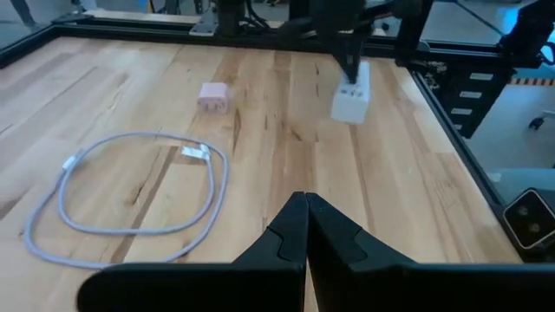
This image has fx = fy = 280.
Quick one: the surface at (483, 53) nearer the lens than the small pink charger block at (212, 98)? no
So how far away from us is the surface at (145, 68) in this picture? Round it. About 0.52 m from the camera.
In this picture, how far from the camera is the surface at (124, 52)? Round it. 0.57 m or so.
Order the surface at (173, 82) and the surface at (512, 144) by distance to the camera: which is closest? The surface at (173, 82) is nearer the lens.
Depth comparison between the surface at (63, 43) and the surface at (312, 209): which is farther? The surface at (63, 43) is farther.
